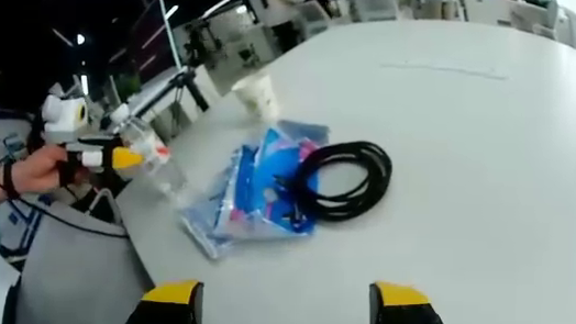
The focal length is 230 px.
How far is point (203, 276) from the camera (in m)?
0.225
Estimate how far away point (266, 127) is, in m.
0.412
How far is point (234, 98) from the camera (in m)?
0.629
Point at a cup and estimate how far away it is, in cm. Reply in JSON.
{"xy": [253, 89], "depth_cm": 38.4}
